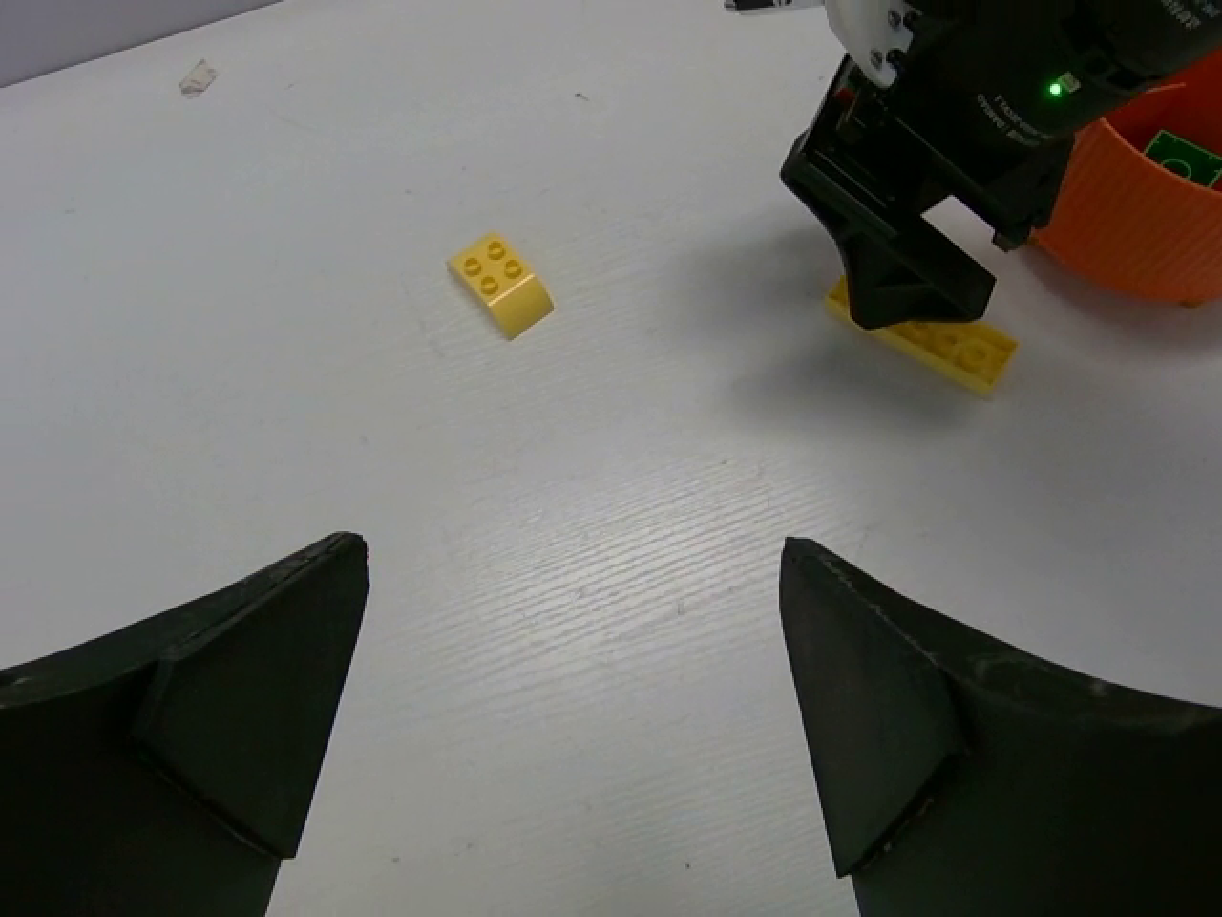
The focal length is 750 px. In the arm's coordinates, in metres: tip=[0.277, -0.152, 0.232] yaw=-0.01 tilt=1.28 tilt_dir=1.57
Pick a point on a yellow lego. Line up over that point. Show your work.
Yellow lego: at (489, 268)
Spot straight below the gripper: (610, 680)
Gap right in the picture ≈ -0.065 m
Gap up in the picture ≈ 0.217 m
Picture right, in the arm's axes = (cos(yaw), sin(yaw)) = (cos(-0.01), sin(-0.01)) = (1.000, -0.010)
Picture up, in the arm's axes = (-sin(yaw), cos(yaw)) = (0.010, 1.000)
Move = gap right × picture right + gap up × picture up = -0.065 × (1.000, -0.010) + 0.217 × (0.010, 1.000) = (-0.063, 0.218) m
New position = tip + move = (0.277, -0.152) + (-0.063, 0.218) = (0.214, 0.066) m
Distance to move = √((-0.063)² + 0.218²) = 0.227 m
Lined up to begin with (within 0.02 m)? 0.227 ≥ 0.02, so no
